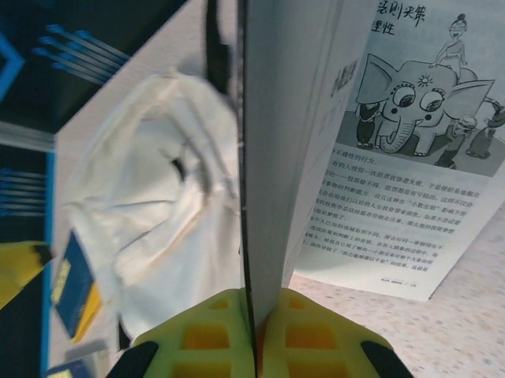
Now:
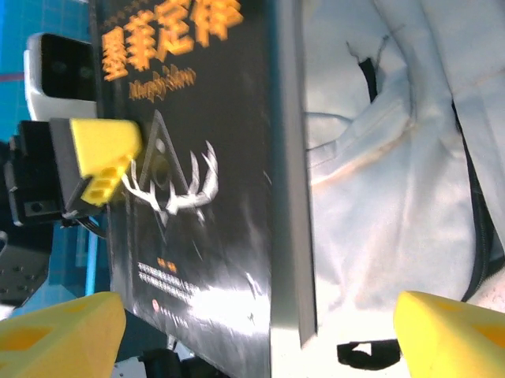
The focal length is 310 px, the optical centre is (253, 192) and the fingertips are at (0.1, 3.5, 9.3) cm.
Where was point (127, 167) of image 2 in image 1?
out of view
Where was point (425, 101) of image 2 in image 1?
[214, 181]
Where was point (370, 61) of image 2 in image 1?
[177, 160]
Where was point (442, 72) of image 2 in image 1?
[219, 163]
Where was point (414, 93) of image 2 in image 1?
[207, 177]
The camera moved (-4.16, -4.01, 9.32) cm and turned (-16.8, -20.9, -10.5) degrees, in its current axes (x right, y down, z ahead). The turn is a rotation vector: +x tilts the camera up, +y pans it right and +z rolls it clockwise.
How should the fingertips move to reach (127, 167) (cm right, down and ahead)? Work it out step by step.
In image 1: out of view, so can't triangulate
Depth ≈ 18.4 cm
Right of the camera = (x - centre x) * depth / focal length = (127 - 253) * 18.4 / 310 = -7.5 cm
Down from the camera = (y - centre y) * depth / focal length = (167 - 192) * 18.4 / 310 = -1.5 cm
Offset = (right, down, depth) - fingertips = (-7.5, -1.5, 18.4) - (0.1, 3.5, 9.3) = (-7.6, -5.0, 9.1) cm
Between the fingers? no
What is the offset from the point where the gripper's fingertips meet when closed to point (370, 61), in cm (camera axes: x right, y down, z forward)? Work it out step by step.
In image 1: (177, 160)
Lens distortion: small
With the camera's turn undone = (177, 160) rotated by (16.8, 20.9, 10.5) degrees = (307, 60)
Shift in x = 307 - 370 = -63 px
Pixels from centre = 307 - 253 = 54 px
Depth = (focal length * move right - pixels from centre * move ahead) / shift = (310 * (-4.16) - 54 * 9.32) / (-63) = (-1289.6 - 503.28) / (-63) = -1792.88 / (-63) = 28.5 cm
Right of the camera = (x - centre x) * depth / focal length = (370 - 253) * 28.5 / 310 = 10.8 cm
Down from the camera = (y - centre y) * depth / focal length = (61 - 192) * 28.5 / 310 = -12.0 cm
Offset = (right, down, depth) - fingertips = (10.8, -12.0, 28.5) - (0.1, 3.5, 9.3) = (10.7, -15.5, 19.2) cm
Between the fingers? no
